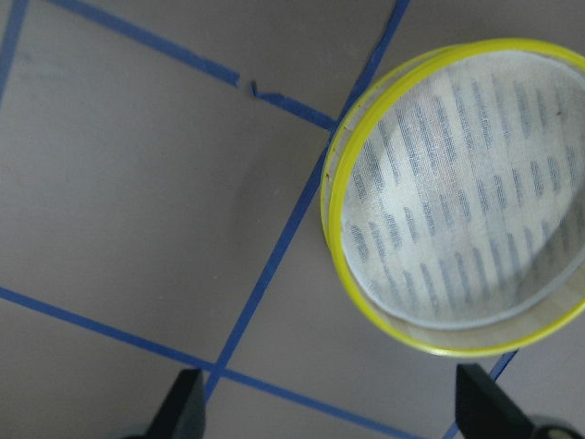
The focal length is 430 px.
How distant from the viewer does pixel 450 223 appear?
1.081ft

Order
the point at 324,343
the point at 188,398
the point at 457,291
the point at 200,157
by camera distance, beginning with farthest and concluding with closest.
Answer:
the point at 324,343 > the point at 457,291 > the point at 200,157 > the point at 188,398

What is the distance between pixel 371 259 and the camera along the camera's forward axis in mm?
332

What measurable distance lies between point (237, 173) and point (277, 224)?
52mm

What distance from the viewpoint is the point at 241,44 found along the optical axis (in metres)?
0.301

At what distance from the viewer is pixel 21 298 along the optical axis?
0.358 meters

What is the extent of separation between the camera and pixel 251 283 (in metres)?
0.360

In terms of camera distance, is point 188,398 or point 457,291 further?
point 457,291

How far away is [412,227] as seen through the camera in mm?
328

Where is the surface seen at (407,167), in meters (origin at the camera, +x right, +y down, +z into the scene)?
(0.084, -0.038, 0.310)

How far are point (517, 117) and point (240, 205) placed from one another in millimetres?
215

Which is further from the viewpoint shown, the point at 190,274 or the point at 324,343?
the point at 324,343

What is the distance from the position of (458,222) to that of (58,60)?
1.037 ft

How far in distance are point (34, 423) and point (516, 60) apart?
1.651ft

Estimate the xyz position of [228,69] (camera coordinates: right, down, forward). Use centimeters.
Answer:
(-4.6, -10.7, 30.6)

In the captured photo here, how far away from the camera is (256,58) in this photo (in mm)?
304

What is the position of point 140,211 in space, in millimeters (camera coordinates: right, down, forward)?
(-119, -7, 337)

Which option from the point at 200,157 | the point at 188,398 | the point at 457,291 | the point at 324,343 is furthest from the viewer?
the point at 324,343

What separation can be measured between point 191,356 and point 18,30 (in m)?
0.284

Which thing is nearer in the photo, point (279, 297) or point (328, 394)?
point (279, 297)

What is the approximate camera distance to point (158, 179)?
329mm

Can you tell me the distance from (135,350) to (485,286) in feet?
0.994

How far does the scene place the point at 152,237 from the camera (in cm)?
34.4
